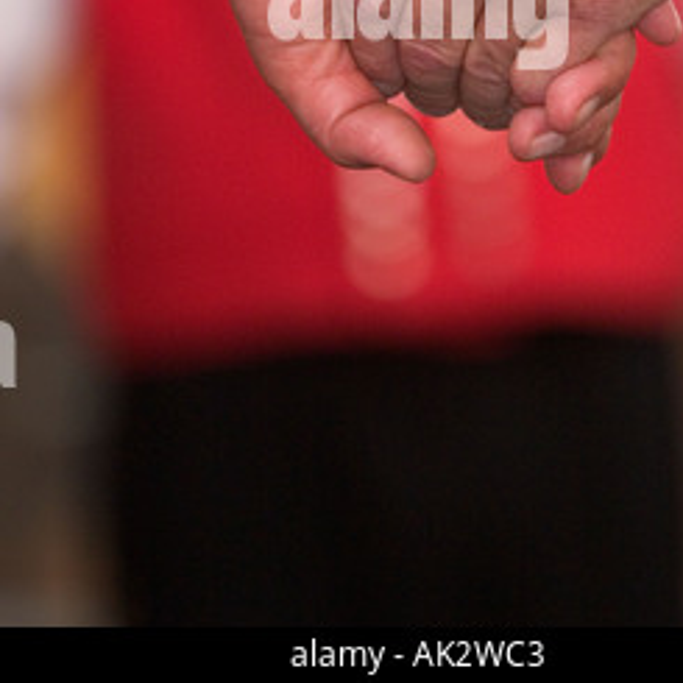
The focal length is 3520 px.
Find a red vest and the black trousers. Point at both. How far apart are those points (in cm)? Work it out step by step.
Red vest: pixel (241, 151), depth ~ 227.0 cm
Black trousers: pixel (405, 489), depth ~ 229.0 cm
Offset across the image ~ 24.4 cm
Depth offset = 229.0 - 227.0 = 2.0 cm
Total distance = sqrt(offset across the image**2 + depth offset**2) = sqrt(24.4**2 + 2.0**2) = 24.5 cm
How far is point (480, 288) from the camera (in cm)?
226.0
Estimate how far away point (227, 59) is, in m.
2.273
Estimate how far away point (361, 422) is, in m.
2.290
